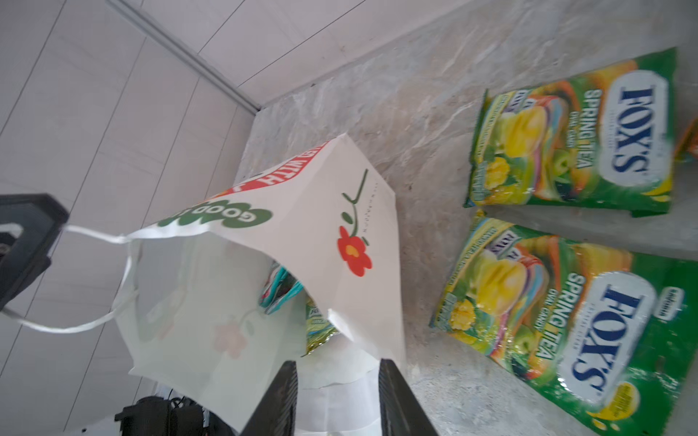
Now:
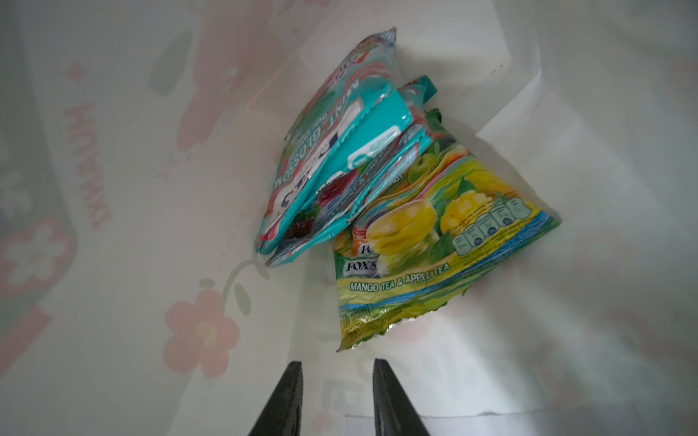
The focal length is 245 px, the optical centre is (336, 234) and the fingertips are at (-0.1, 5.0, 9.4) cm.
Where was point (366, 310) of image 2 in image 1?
[318, 333]
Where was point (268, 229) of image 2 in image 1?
[265, 291]
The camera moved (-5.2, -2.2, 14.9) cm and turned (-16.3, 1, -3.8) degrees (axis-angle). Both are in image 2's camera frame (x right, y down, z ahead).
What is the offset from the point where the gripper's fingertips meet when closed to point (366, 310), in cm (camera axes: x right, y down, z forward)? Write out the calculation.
Same point in image 1: (318, 333)
Lens distortion: small
Corrected for the turn = (318, 333) rotated by (16.3, -1, 3.8) degrees = (311, 257)
Parallax in x = 311 - 366 = -55 px
Pixels from centre = 311 - 336 = -25 px
Depth = (focal length * move right - pixels from centre * move ahead) / parallax = (245 * (-5.2) - (-25) * 14.9) / (-55) = (-1274 - (-372.5)) / (-55) = -901.5 / (-55) = 16.4 cm
Right of the camera: about 2.1 cm
Down from the camera: about 4.7 cm
From the fingertips = (right, down, depth) - fingertips = (2.1, 4.7, 16.4) - (-0.1, 5.0, 9.4) = (2.2, -0.3, 7.0) cm
Between the fingers? no
